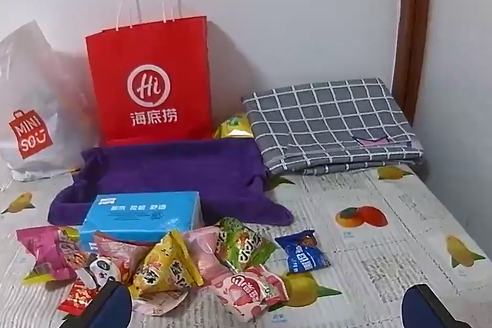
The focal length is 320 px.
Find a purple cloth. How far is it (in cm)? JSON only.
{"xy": [226, 170], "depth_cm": 58.1}
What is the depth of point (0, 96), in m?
0.44
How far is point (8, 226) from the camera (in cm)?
44.2
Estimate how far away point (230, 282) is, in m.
0.35
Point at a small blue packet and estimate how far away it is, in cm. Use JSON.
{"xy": [305, 256], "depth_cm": 38.5}
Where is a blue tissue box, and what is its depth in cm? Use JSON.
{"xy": [142, 217], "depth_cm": 38.1}
